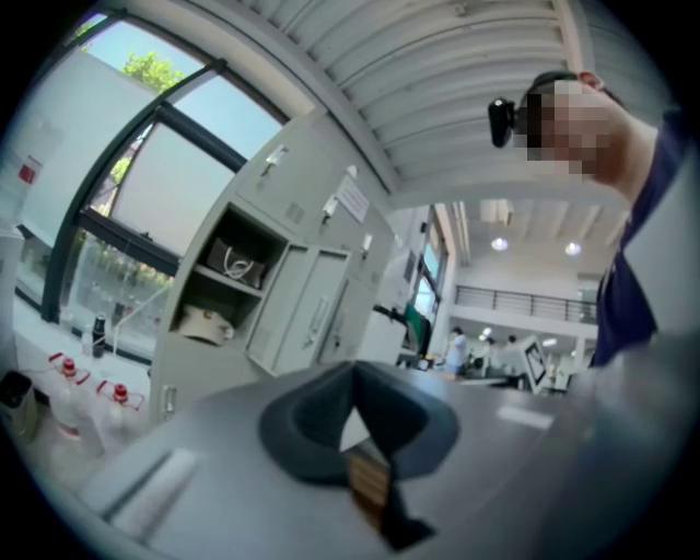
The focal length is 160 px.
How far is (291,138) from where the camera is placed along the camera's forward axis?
496 mm

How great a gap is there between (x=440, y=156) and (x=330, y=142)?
3.533ft

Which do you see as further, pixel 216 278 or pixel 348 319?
pixel 348 319

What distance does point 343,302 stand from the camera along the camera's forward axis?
30.20 inches

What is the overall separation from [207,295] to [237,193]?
0.524 metres

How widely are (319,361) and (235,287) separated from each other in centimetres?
46.5

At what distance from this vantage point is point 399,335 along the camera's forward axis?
114.7 centimetres

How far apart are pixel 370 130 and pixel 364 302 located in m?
1.646

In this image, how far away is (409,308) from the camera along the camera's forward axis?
2.359 m

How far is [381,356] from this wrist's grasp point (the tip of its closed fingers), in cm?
101.1

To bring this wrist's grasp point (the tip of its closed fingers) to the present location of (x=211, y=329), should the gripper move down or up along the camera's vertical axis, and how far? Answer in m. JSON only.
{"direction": "down", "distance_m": 0.107}

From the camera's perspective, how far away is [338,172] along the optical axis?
683 millimetres

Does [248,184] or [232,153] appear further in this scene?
[232,153]

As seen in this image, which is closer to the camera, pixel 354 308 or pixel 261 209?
pixel 261 209

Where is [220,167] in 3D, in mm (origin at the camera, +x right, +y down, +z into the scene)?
(-914, -773, 832)

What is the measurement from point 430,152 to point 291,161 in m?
1.531

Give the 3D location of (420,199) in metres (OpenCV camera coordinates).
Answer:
(0.757, -0.876, 1.640)

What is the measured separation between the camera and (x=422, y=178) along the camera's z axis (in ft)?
5.232

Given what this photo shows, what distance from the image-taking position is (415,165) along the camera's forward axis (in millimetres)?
1532

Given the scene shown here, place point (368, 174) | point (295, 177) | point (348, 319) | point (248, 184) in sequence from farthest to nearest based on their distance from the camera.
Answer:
point (368, 174) → point (348, 319) → point (295, 177) → point (248, 184)

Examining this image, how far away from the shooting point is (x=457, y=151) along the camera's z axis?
117.4 cm

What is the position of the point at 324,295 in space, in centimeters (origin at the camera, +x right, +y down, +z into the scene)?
(-7.7, 4.7, 45.1)

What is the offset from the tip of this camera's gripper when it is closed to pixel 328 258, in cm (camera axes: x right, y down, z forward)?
(-7.9, -11.5, 38.9)

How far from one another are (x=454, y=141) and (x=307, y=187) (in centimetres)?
152.4

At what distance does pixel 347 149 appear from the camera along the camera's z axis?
1.306m

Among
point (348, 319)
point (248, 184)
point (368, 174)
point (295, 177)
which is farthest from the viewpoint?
point (368, 174)

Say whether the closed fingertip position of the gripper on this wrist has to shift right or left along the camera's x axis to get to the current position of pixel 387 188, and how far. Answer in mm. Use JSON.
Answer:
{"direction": "right", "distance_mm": 419}
